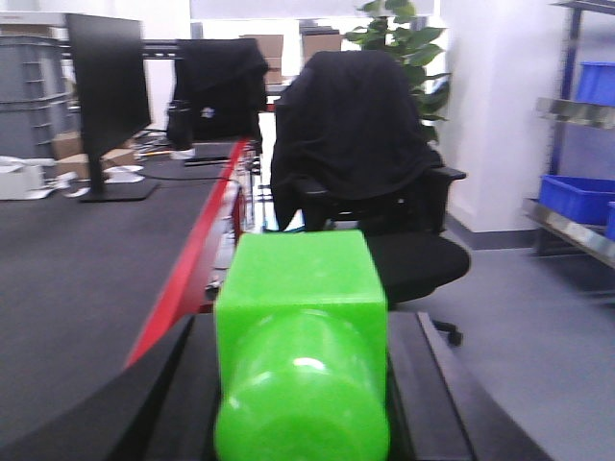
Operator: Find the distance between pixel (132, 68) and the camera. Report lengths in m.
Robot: I'd estimate 1.33 m.
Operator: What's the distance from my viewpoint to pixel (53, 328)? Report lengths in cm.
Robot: Depth: 67 cm.
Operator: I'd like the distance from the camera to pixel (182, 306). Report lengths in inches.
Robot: Roughly 29 in.
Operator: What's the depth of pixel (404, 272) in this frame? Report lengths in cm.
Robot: Looks like 154 cm.
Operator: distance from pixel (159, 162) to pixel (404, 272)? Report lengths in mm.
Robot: Straight line: 911 mm.
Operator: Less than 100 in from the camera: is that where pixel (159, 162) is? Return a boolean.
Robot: True
